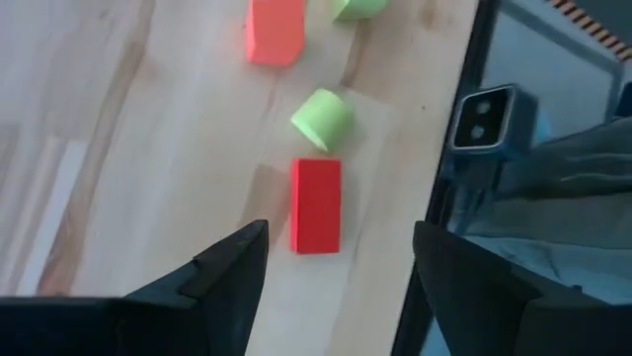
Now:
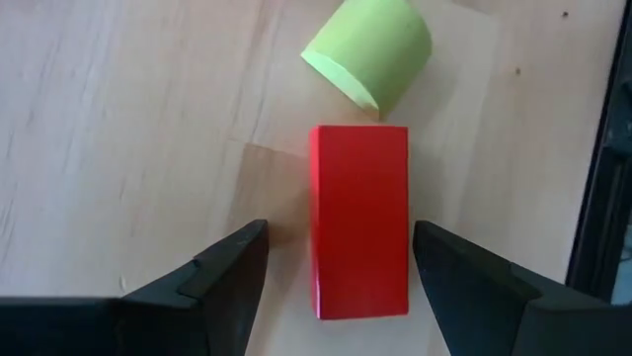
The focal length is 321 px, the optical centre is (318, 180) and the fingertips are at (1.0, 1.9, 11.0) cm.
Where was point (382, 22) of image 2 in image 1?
[331, 111]
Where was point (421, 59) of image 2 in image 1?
[349, 128]
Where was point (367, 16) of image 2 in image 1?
[324, 106]
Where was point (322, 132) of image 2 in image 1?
[300, 163]
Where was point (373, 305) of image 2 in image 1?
[322, 248]
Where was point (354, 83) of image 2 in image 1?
[316, 138]
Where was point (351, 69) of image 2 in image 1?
[315, 131]
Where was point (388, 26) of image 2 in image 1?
[334, 113]
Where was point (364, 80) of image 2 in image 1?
[322, 138]
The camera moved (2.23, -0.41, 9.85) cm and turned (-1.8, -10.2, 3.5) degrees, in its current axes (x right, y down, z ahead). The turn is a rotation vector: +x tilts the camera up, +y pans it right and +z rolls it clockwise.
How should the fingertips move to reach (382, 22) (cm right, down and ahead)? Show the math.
In image 1: (331, 111)
Lens distortion: small
Corrected for the turn = (331, 111) rotated by (1.8, 10.2, -3.5) degrees = (385, 96)
Shift in y = 96 - 22 = 74 px
Pixels from centre = 96 - 180 = -84 px
Depth = (focal length * move down - pixels from centre * move ahead) / shift = (321 * (-0.41) - (-84) * 9.85) / 74 = (-131.61 - (-827.4)) / 74 = 695.79 / 74 = 9.4 cm
Right of the camera = (x - centre x) * depth / focal length = (382 - 318) * 9.4 / 321 = 1.9 cm
Down from the camera = (y - centre y) * depth / focal length = (22 - 180) * 9.4 / 321 = -4.6 cm
Offset = (right, down, depth) - fingertips = (1.9, -4.6, 9.4) - (1.0, 1.9, 11.0) = (0.9, -6.5, -1.6) cm
If I closed now, would that point be between the fingertips? no
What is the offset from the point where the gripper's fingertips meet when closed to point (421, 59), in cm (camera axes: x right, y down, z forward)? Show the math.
In image 1: (349, 128)
Lens distortion: small
Corrected for the turn = (349, 128) rotated by (1.8, 10.2, -3.5) degrees = (405, 112)
Shift in y = 112 - 59 = 53 px
Pixels from centre = 112 - 180 = -68 px
Depth = (focal length * move down - pixels from centre * move ahead) / shift = (321 * (-0.41) - (-68) * 9.85) / 53 = (-131.61 - (-669.8)) / 53 = 538.19 / 53 = 10.2 cm
Right of the camera = (x - centre x) * depth / focal length = (421 - 318) * 10.2 / 321 = 3.3 cm
Down from the camera = (y - centre y) * depth / focal length = (59 - 180) * 10.2 / 321 = -3.8 cm
Offset = (right, down, depth) - fingertips = (3.3, -3.8, 10.2) - (1.0, 1.9, 11.0) = (2.3, -5.7, -0.8) cm
If I closed now, would that point be between the fingertips? no
